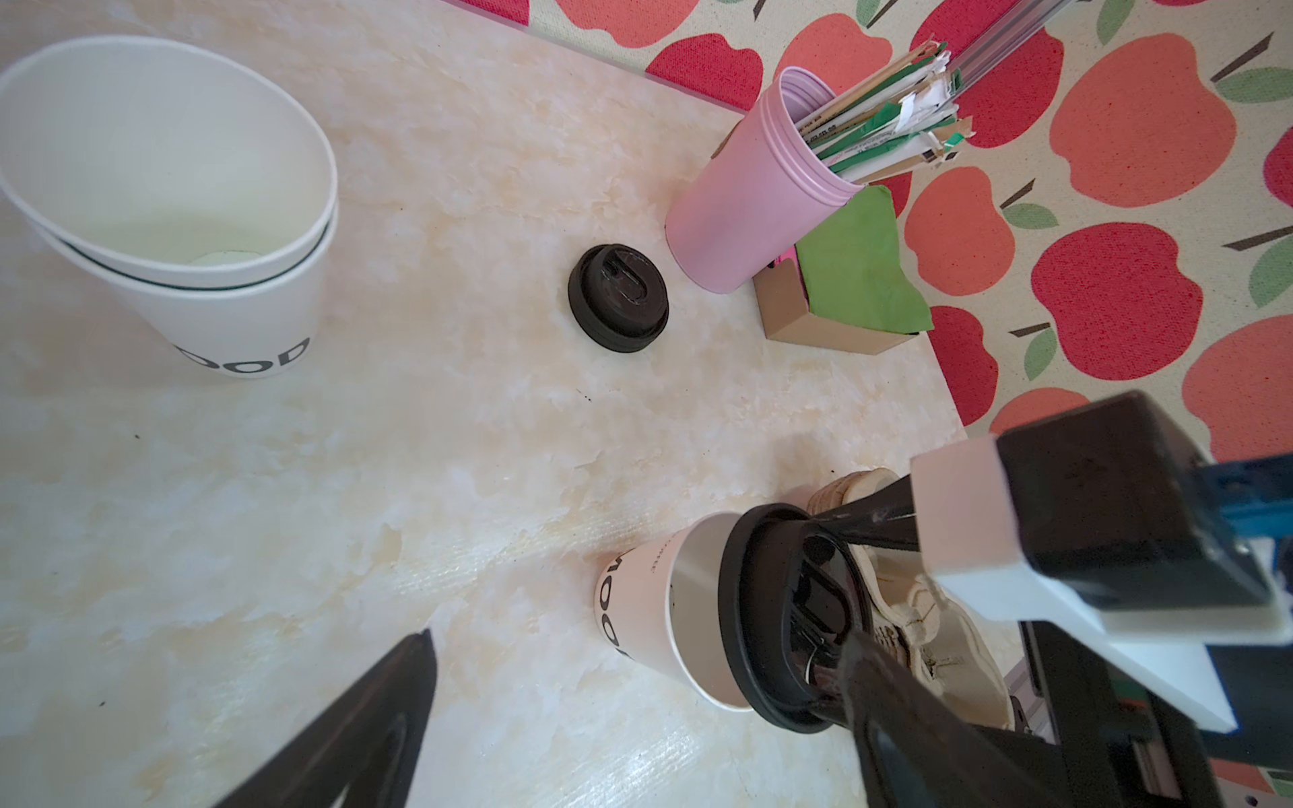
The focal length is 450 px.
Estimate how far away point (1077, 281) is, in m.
0.599
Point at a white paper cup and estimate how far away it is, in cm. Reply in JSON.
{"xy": [646, 614], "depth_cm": 23.1}
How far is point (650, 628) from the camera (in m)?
0.228
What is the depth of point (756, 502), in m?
0.408
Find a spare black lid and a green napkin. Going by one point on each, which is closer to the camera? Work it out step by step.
Spare black lid: at (617, 296), depth ≈ 36.1 cm
Green napkin: at (861, 279), depth ≈ 55.3 cm
Compare the depths: 36.1 < 55.3
Answer: spare black lid
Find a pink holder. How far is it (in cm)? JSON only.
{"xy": [749, 216], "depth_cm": 38.2}
